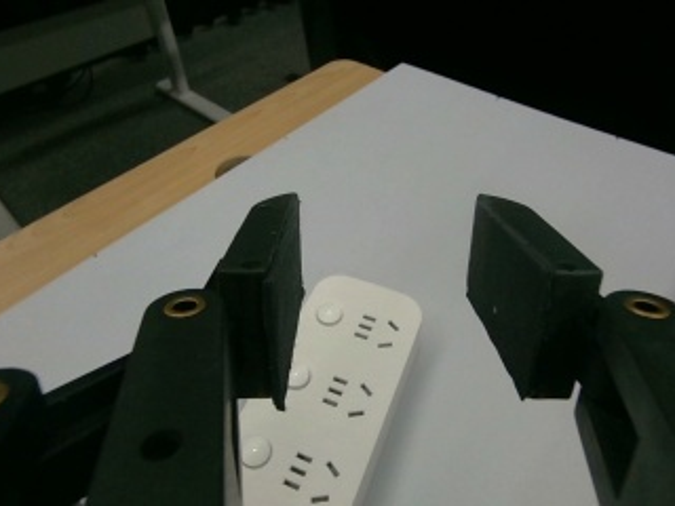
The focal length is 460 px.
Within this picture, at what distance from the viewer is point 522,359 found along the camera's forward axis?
8.4 centimetres

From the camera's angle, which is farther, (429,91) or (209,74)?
(209,74)

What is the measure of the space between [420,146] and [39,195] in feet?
5.021

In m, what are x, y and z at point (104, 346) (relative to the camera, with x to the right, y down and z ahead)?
(-0.149, 0.060, 0.297)

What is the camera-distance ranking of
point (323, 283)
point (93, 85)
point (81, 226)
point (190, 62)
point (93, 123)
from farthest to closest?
point (190, 62) → point (93, 85) → point (93, 123) → point (81, 226) → point (323, 283)

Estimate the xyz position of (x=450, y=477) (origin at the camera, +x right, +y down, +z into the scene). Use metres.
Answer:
(0.058, 0.116, 0.233)

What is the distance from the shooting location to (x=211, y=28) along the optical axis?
249.3 centimetres

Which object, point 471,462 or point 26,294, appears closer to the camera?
point 471,462

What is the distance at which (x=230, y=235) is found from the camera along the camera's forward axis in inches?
14.27

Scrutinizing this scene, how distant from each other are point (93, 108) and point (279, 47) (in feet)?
2.989

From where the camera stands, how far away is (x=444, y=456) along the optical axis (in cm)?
24.0

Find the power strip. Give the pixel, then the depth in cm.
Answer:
[330,412], 22.9 cm

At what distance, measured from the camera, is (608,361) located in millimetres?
68

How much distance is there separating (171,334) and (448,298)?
0.262m

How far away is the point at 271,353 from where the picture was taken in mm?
84

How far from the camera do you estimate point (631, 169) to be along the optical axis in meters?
0.400

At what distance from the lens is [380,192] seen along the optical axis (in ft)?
1.283

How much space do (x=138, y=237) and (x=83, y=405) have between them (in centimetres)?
32.4
